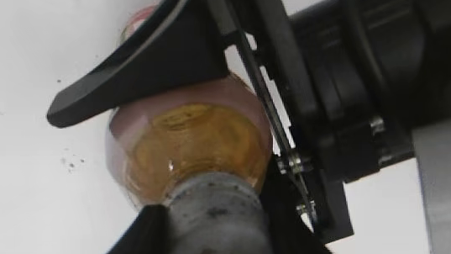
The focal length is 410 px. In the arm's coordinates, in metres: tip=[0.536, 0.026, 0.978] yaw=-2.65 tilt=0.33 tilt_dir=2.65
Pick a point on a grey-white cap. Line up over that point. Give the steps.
Grey-white cap: pixel (219, 249)
Going straight down, the gripper lands at: (219, 240)
Gap right in the picture: about -0.003 m
Gap up in the picture: about 0.014 m, after correcting for the viewing angle (in raw pixels, the point is below the landing spot)
Picture right, in the arm's axes = (cos(yaw), sin(yaw)) = (cos(-2.65), sin(-2.65)) = (-0.882, -0.472)
Picture up, in the arm's axes = (-sin(yaw), cos(yaw)) = (0.472, -0.882)
Move = gap right * picture right + gap up * picture up = -0.003 * (-0.882, -0.472) + 0.014 * (0.472, -0.882) = (0.009, -0.011) m
Target = tip + move = (0.536, 0.026) + (0.009, -0.011) = (0.545, 0.015) m
Length of the move = sqrt(0.009^2 + (-0.011)^2) = 0.014 m
Lined up before the move (within 0.02 m)? 0.014 < 0.02, so yes
